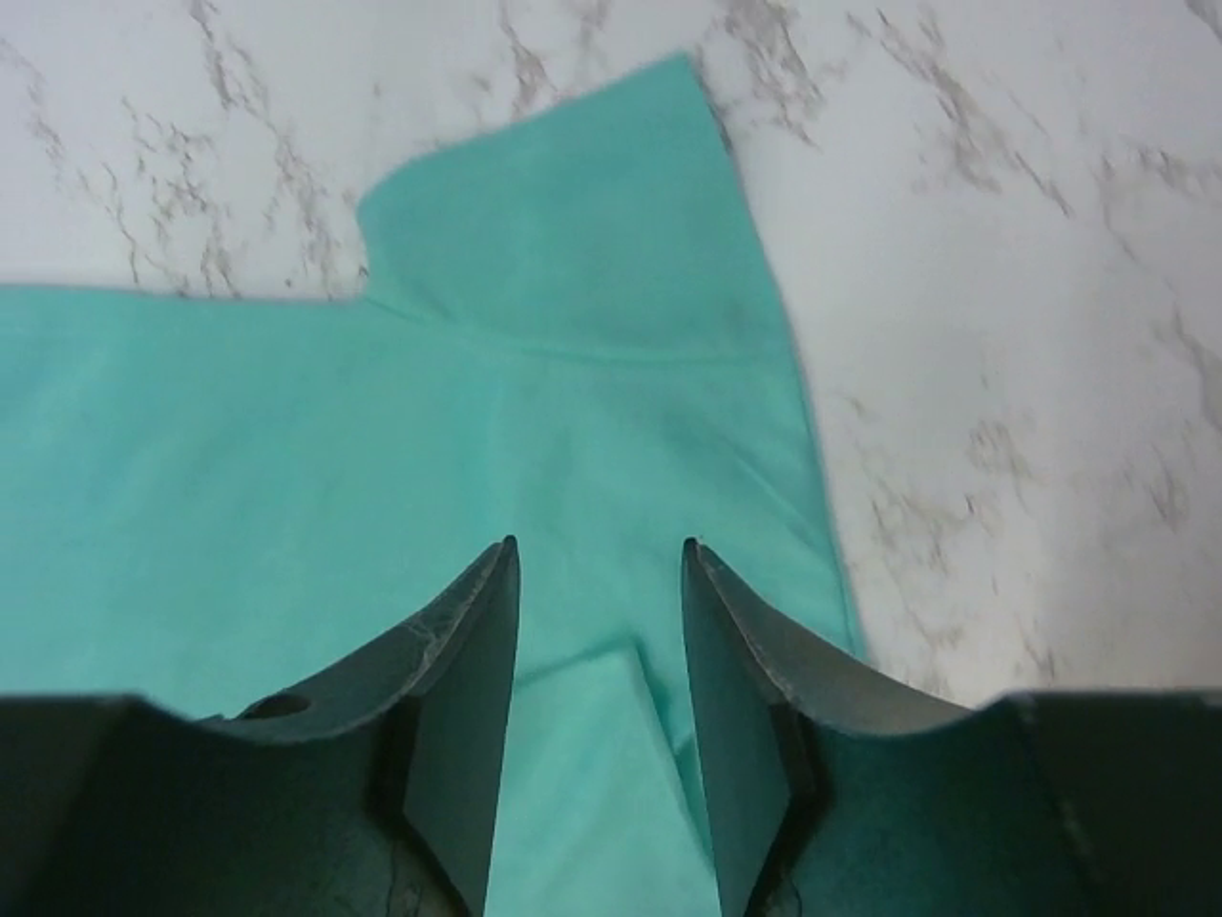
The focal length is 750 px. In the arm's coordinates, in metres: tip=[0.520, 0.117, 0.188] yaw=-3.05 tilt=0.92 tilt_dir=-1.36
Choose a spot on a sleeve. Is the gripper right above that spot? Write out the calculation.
Sleeve: at (554, 220)
Going straight down, the gripper lands at: (664, 527)
Error right in the picture ≈ -0.045 m
Error up in the picture ≈ 0.132 m
Picture right, in the arm's axes = (cos(yaw), sin(yaw)) = (cos(-3.05), sin(-3.05)) = (-0.996, -0.091)
Picture up, in the arm's axes = (-sin(yaw), cos(yaw)) = (0.091, -0.996)
Move = error right * picture right + error up * picture up = -0.045 * (-0.996, -0.091) + 0.132 * (0.091, -0.996) = (0.057, -0.127) m
New position = tip + move = (0.520, 0.117) + (0.057, -0.127) = (0.577, -0.010) m
Length of the move = sqrt(0.057^2 + (-0.127)^2) = 0.139 m
Lined up (within 0.02 m)? 0.139 >= 0.02, so no
